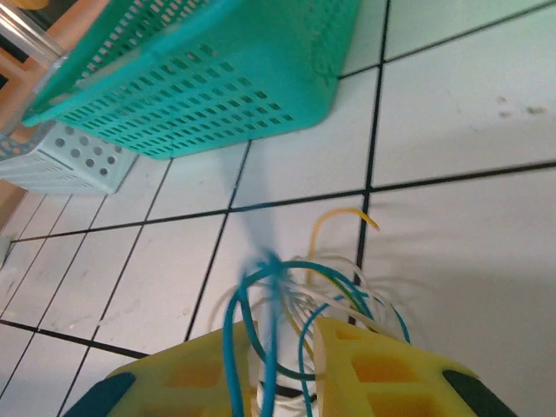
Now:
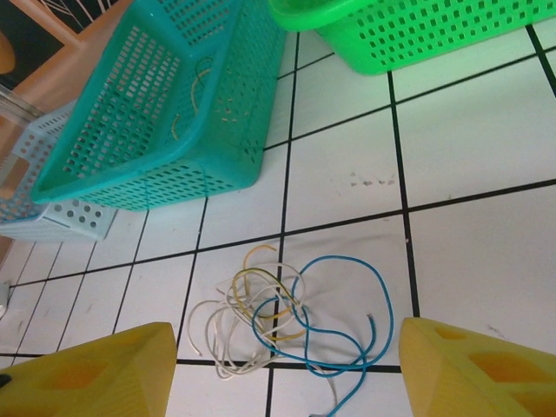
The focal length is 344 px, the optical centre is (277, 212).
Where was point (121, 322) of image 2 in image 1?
[117, 296]
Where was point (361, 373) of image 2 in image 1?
out of view
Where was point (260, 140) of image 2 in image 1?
[337, 60]
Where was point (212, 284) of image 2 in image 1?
[248, 257]
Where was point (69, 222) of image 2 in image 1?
[72, 164]
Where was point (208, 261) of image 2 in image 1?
[245, 225]
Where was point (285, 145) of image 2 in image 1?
[373, 70]
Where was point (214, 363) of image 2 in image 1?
hidden
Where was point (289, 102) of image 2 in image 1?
[381, 17]
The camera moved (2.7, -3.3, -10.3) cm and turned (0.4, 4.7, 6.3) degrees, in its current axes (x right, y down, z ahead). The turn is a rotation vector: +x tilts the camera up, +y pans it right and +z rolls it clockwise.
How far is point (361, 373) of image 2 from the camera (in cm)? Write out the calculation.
In image 1: out of view, so can't triangulate
Depth ~ 20.3 cm
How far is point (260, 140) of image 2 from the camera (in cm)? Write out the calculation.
In image 1: (337, 60)
Lens distortion: small
With the camera's turn undone = (337, 60) rotated by (-0.4, -4.7, -6.3) degrees = (292, 60)
Parallax in y = 60 - 140 = -80 px
Pixels from centre = 60 - 212 = -152 px
Depth = (focal length * move down - pixels from centre * move ahead) / parallax = (344 * (-3.3) - (-152) * (-10.3)) / (-80) = (-1135.2 - 1565.6) / (-80) = -2700.8 / (-80) = 33.8 cm
